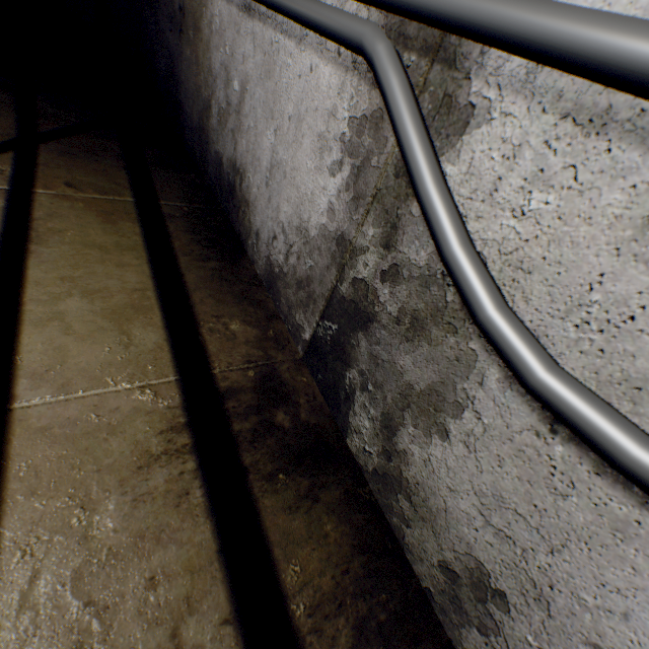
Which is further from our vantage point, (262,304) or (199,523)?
(262,304)

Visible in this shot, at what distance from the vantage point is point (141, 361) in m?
1.15

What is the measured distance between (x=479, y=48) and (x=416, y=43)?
0.19 meters

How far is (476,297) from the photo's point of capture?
593 mm

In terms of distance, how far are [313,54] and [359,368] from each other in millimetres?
1080

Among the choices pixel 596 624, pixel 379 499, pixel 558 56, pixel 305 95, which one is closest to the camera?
pixel 558 56

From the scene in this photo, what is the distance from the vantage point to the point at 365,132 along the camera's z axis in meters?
0.94

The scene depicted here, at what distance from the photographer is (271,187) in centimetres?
150

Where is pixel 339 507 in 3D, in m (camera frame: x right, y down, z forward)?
(0.05, 0.58, 1.02)

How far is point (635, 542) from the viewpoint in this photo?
52 cm

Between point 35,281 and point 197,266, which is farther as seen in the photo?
point 197,266

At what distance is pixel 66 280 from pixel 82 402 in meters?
0.58

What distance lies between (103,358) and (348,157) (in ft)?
3.44

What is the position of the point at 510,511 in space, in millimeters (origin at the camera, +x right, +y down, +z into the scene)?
(399, 401, 696)

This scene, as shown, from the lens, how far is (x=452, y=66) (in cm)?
69

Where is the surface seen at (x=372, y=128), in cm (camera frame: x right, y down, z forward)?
(14, -55, 91)

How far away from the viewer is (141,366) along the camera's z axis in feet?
3.72

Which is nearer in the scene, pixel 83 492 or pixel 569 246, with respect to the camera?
pixel 569 246

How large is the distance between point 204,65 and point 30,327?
1.87 metres

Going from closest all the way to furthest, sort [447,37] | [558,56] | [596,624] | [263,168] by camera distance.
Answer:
[558,56] < [596,624] < [447,37] < [263,168]

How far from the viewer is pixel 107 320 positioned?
1219mm

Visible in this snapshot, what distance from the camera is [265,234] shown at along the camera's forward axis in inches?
63.4

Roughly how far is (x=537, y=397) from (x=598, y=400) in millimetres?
78
